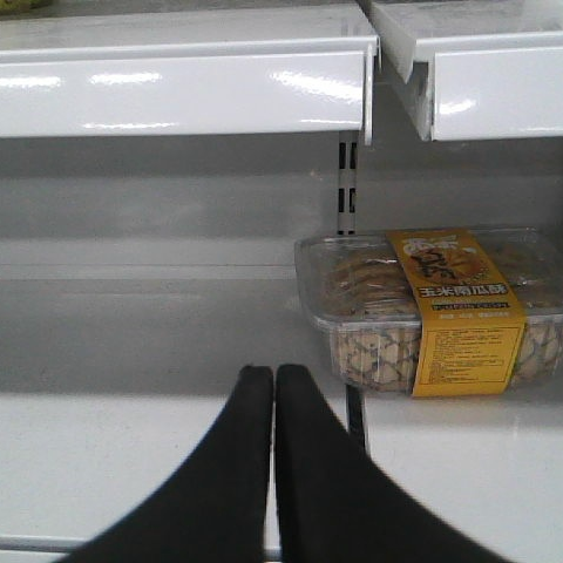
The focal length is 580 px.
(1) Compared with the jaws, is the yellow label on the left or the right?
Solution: Right
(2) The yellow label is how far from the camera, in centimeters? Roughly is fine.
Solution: 41 cm
